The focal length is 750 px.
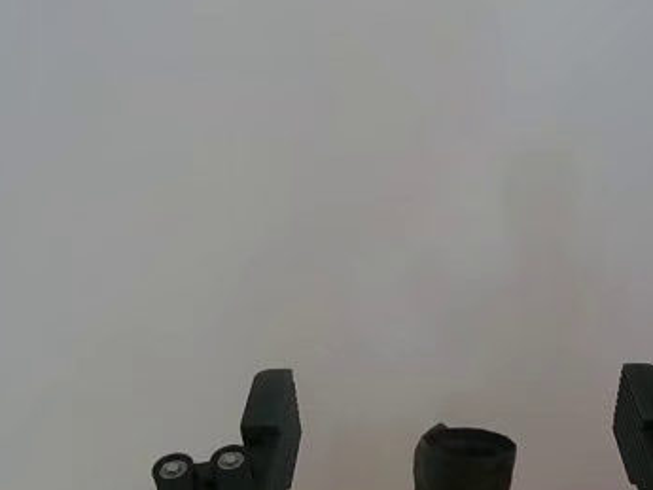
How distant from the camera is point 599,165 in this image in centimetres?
44.4

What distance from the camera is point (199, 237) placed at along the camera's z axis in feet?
1.53

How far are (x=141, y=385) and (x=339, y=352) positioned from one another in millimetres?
127

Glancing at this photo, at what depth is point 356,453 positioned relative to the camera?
1.598ft

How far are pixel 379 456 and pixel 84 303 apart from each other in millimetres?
209

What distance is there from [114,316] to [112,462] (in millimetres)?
98

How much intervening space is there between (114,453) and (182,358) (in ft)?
0.26

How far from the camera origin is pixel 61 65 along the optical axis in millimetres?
438

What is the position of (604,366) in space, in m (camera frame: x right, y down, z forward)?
(0.186, 0.080, 0.475)

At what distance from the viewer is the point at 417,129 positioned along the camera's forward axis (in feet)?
1.44

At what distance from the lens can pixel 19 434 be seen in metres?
0.49

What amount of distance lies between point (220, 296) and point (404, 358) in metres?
0.12

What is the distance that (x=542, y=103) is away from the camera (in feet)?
1.44

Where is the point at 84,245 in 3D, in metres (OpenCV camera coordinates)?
(-0.142, 0.002, 0.469)

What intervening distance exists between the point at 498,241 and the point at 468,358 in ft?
0.26

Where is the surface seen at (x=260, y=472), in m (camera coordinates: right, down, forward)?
(-0.014, 0.047, 0.154)

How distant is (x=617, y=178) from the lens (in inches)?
17.56

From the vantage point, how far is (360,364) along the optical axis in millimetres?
477
